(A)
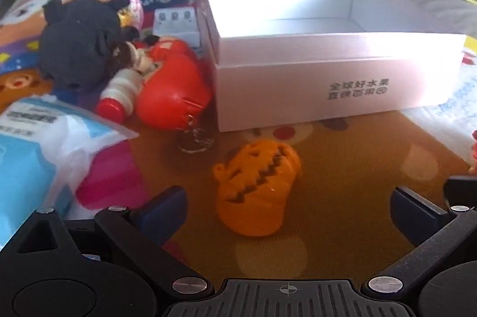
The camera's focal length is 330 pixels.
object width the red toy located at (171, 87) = 4.8 cm
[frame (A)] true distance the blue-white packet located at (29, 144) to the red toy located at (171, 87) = 9.0 cm
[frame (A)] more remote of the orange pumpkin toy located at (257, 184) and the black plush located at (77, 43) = the black plush
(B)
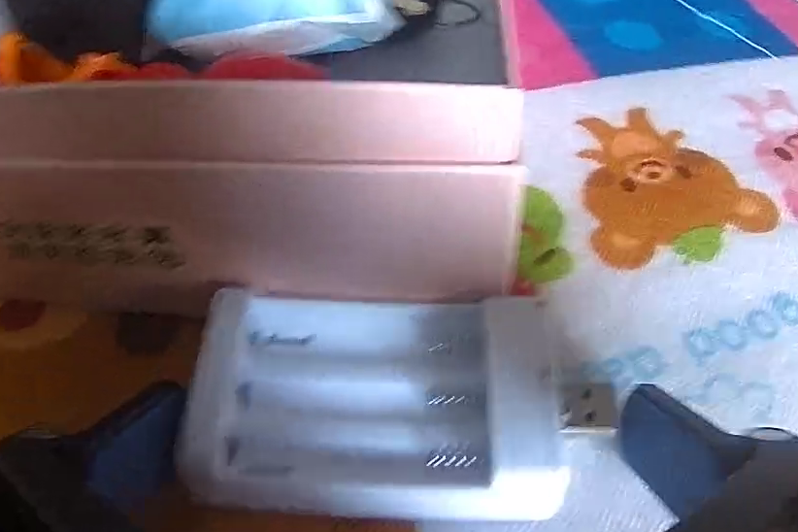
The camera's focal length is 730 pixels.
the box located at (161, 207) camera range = 15.4 cm
